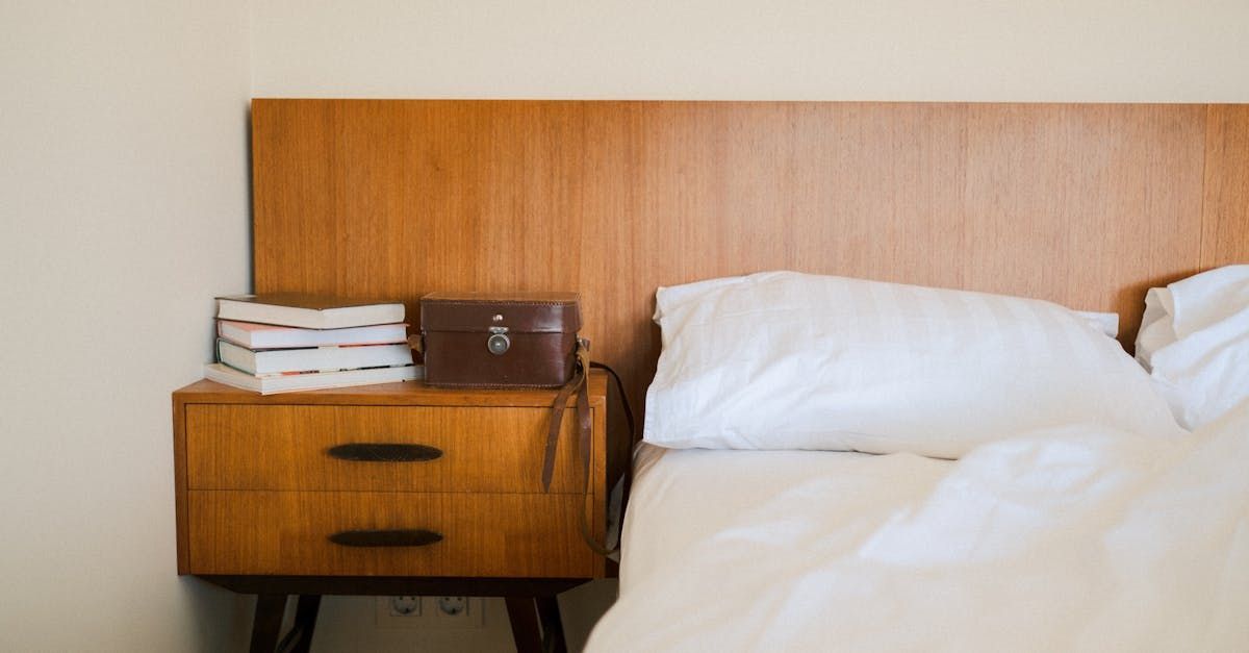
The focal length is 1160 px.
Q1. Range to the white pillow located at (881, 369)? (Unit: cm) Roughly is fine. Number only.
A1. 130

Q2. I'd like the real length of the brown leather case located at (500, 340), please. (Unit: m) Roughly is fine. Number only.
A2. 0.18

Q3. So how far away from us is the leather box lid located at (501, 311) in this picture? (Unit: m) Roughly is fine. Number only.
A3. 1.36

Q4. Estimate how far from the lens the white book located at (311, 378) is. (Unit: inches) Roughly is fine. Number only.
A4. 54

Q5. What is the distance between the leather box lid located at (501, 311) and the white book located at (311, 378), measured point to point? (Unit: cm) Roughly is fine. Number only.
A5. 24

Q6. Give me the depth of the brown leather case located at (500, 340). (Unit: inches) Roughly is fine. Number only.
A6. 54

